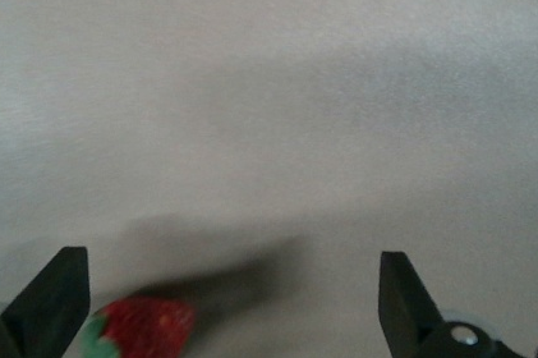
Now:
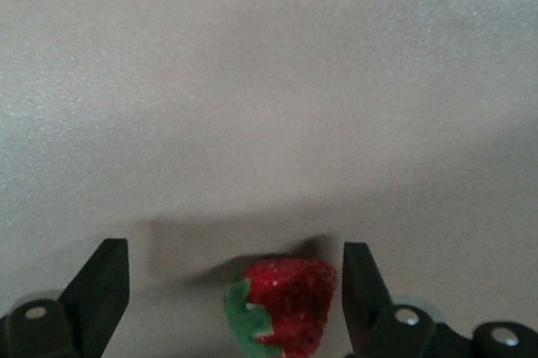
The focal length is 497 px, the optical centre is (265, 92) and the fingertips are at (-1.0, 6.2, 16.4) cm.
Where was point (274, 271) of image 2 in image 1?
[130, 309]
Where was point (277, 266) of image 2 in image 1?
[134, 304]
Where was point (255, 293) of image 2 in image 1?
[109, 328]
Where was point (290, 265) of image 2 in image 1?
[146, 304]
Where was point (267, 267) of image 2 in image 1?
[124, 305]
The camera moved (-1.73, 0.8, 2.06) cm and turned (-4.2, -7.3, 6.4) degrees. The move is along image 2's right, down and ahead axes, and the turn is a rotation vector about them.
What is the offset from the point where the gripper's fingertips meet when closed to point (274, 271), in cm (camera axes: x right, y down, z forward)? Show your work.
Match in image 1: (130, 309)
Lens distortion: small
Without the rotation = (130, 309) rotated by (4.2, 7.3, -6.4) degrees = (220, 272)
Disparity in x = 220 − 274 = -54 px
Pixels from centre = 220 − 265 = -45 px
Depth = (focal length × move right − pixels from centre × move ahead) ÷ disparity = (497 × (-1.73) − (-45) × 2.06) ÷ (-54) = (-859.81 − (-92.7)) ÷ (-54) = -767.11 ÷ (-54) = 14.2 cm
Right of the camera = (x − centre x) × depth ÷ focal length = (274 − 265) × 14.2 ÷ 497 = 0.3 cm
Down from the camera = (y − centre y) × depth ÷ focal length = (271 − 92) × 14.2 ÷ 497 = 5.1 cm
From the fingertips = (right, down, depth) − fingertips = (0.3, 5.1, 14.2) − (-1.0, 6.2, 16.4) = (1.3, -1.1, -2.2) cm
Between the fingers? maybe
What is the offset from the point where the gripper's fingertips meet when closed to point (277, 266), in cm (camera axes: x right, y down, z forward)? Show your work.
Match in image 1: (134, 304)
Lens distortion: small
Without the rotation = (134, 304) rotated by (4.2, 7.3, -6.4) degrees = (223, 267)
Disparity in x = 223 − 277 = -54 px
Pixels from centre = 223 − 265 = -42 px
Depth = (focal length × move right − pixels from centre × move ahead) ÷ disparity = (497 × (-1.73) − (-42) × 2.06) ÷ (-54) = (-859.81 − (-86.52)) ÷ (-54) = -773.29 ÷ (-54) = 14.3 cm
Right of the camera = (x − centre x) × depth ÷ focal length = (277 − 265) × 14.3 ÷ 497 = 0.3 cm
Down from the camera = (y − centre y) × depth ÷ focal length = (266 − 92) × 14.3 ÷ 497 = 5.0 cm
From the fingertips = (right, down, depth) − fingertips = (0.3, 5.0, 14.3) − (-1.0, 6.2, 16.4) = (1.3, -1.2, -2.1) cm
Between the fingers? maybe
